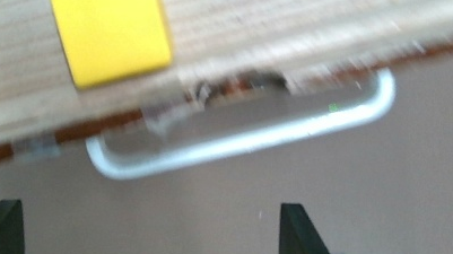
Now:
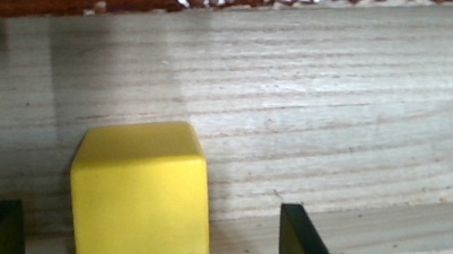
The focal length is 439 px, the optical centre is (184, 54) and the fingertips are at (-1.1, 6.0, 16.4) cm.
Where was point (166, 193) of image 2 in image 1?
out of view
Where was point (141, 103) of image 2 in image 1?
out of view
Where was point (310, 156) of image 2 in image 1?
out of view
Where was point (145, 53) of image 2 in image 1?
out of view
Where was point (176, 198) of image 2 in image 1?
[131, 1]
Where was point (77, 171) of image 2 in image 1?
out of view
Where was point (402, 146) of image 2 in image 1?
out of view
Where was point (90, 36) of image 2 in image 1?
out of view
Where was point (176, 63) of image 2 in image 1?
out of view
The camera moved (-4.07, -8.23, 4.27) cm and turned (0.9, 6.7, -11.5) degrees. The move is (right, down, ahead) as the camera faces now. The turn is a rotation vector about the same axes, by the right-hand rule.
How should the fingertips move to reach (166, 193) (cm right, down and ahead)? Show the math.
Match in image 1: out of view, so can't triangulate
Depth ≈ 16.0 cm
Right of the camera = (x − centre x) × depth / focal length = (166 − 184) × 16.0 / 439 = -0.7 cm
Down from the camera = (y − centre y) × depth / focal length = (193 − 54) × 16.0 / 439 = 5.1 cm
From the fingertips = (right, down, depth) − fingertips = (-0.7, 5.1, 16.0) − (-1.1, 6.0, 16.4) = (0.4, -0.9, -0.4) cm
If I closed now, would that point be between the fingertips? yes
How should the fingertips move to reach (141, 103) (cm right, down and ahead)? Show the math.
Match in image 1: out of view, so can't triangulate
Depth ≈ 20.5 cm
Right of the camera = (x − centre x) × depth / focal length = (141 − 184) × 20.5 / 439 = -2.0 cm
Down from the camera = (y − centre y) × depth / focal length = (103 − 54) × 20.5 / 439 = 2.3 cm
From the fingertips = (right, down, depth) − fingertips = (-2.0, 2.3, 20.5) − (-1.1, 6.0, 16.4) = (-0.9, -3.7, 4.1) cm
If I closed now, would that point be between the fingertips? no
